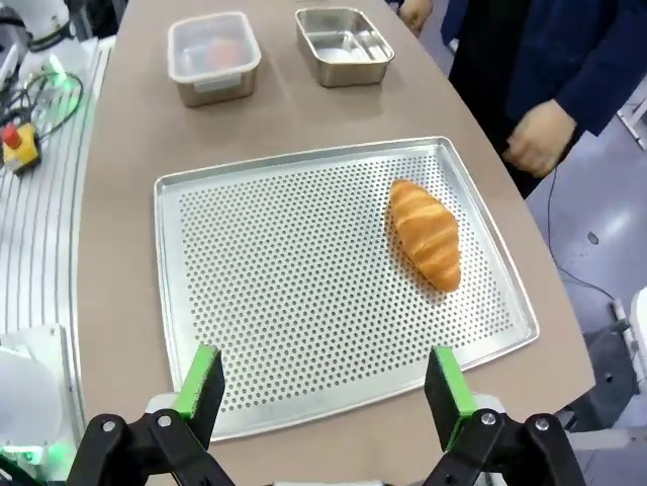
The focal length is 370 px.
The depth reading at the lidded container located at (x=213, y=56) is 49.4 cm.
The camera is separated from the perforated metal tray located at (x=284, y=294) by 38.1 cm.
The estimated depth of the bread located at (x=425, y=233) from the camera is 38.2 cm.
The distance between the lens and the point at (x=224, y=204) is 42.2 cm.
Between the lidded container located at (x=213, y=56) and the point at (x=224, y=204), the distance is 26.1 cm.
